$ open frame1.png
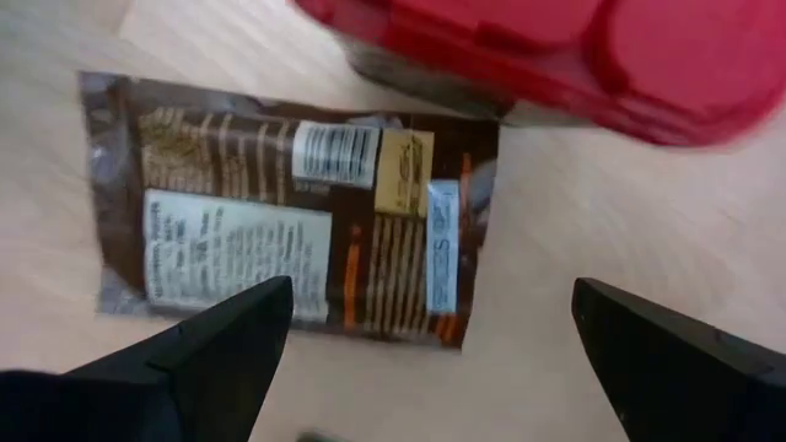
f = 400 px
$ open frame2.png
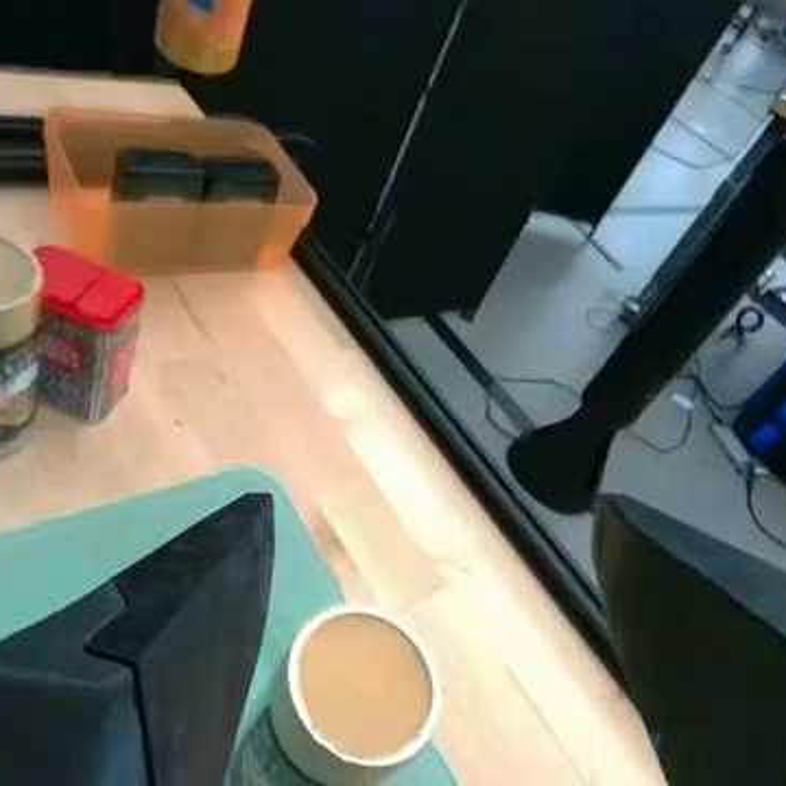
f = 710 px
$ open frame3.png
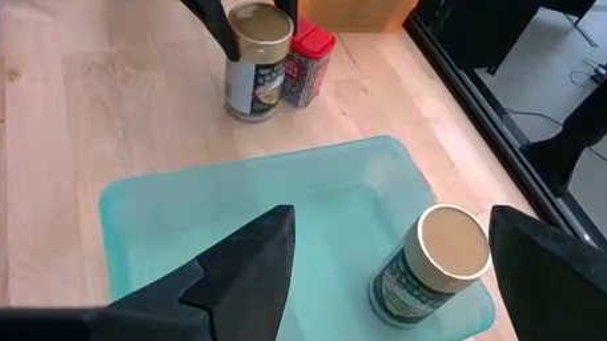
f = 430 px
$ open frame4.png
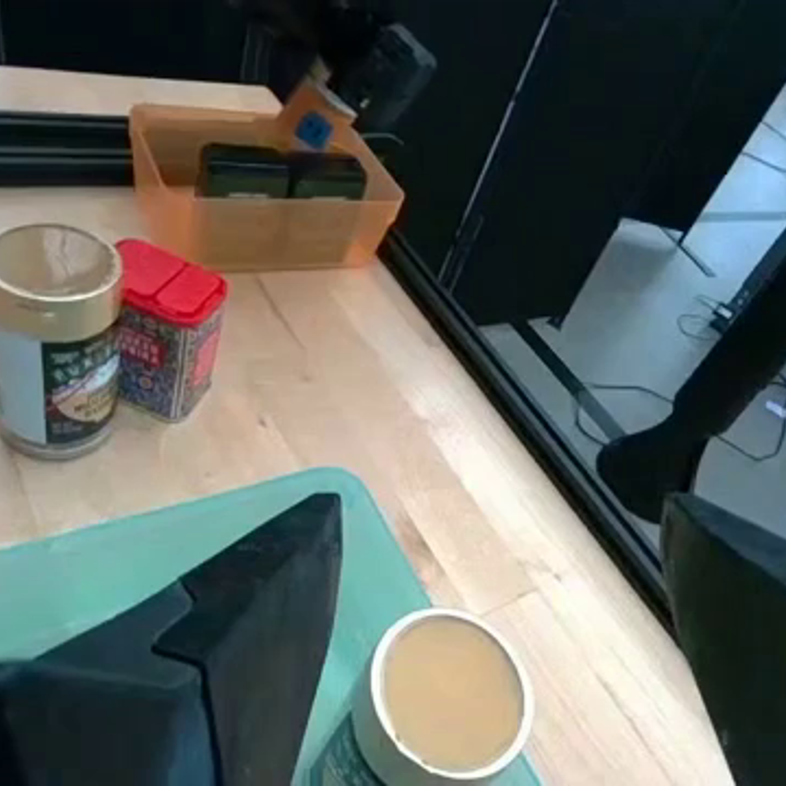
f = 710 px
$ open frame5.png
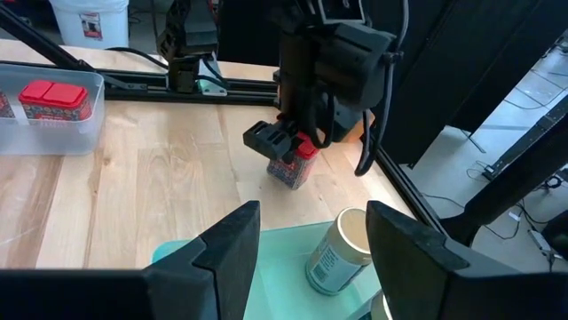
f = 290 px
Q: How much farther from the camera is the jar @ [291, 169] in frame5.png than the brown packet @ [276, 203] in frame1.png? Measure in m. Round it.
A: 0.32 m
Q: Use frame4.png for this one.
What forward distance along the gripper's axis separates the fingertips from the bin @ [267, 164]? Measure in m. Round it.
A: ~0.41 m
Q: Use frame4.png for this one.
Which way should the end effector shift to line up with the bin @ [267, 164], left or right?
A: left
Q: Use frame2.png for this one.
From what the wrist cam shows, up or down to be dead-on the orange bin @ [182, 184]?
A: up
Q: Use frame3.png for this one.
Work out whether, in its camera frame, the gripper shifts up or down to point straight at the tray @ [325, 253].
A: down
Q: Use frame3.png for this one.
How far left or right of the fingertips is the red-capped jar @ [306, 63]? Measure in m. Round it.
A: 0.06 m left
